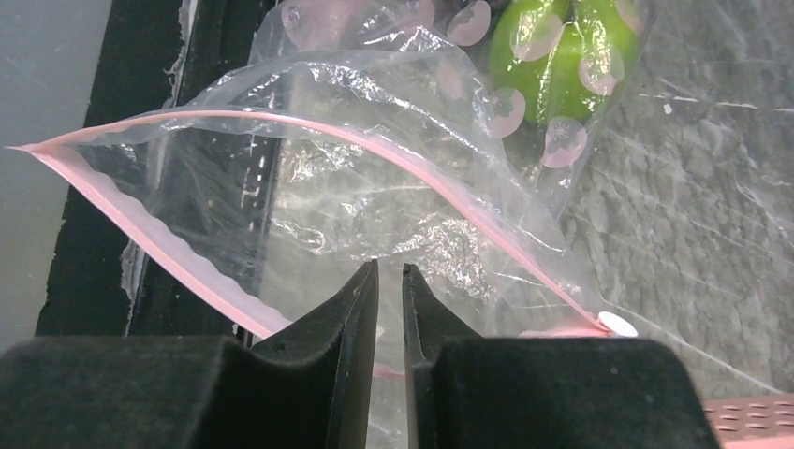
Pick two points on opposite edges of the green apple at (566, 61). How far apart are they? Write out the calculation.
Actual size ≈ 7.4 cm
Edges: (490, 61), (635, 61)
Size in the image = 635 − 490 = 145 px
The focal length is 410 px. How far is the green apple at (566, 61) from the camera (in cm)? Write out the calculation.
Distance from the camera = focal length × actual size / size in the image = 410 × 7.4 / 145 = 20.9 cm
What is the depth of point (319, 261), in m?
0.248
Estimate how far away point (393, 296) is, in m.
0.246
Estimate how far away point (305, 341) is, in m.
0.078
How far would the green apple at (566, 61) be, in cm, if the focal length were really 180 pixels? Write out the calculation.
Distance from the camera = focal length × actual size / size in the image = 180 × 7.4 / 145 = 9.2 cm
